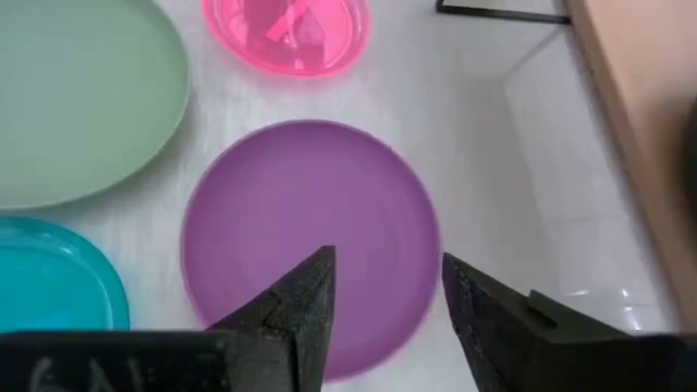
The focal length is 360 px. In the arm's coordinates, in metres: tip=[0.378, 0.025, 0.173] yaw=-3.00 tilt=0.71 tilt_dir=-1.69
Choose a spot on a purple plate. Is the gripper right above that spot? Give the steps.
Purple plate: at (310, 233)
Where the gripper would land: (317, 291)
Gap right in the picture ≈ -0.007 m
Gap up in the picture ≈ 0.044 m
Picture right, in the arm's axes = (cos(yaw), sin(yaw)) = (cos(-3.00), sin(-3.00)) = (-0.990, -0.141)
Picture up, in the arm's axes = (-sin(yaw), cos(yaw)) = (0.141, -0.990)
Move = gap right × picture right + gap up × picture up = -0.007 × (-0.990, -0.141) + 0.044 × (0.141, -0.990) = (0.013, -0.043) m
Target = tip + move = (0.378, 0.025) + (0.013, -0.043) = (0.391, -0.018) m
Length of the move = √(0.013² + (-0.043)²) = 0.045 m
Lined up (within 0.02 m)? 0.045 ≥ 0.02, so no
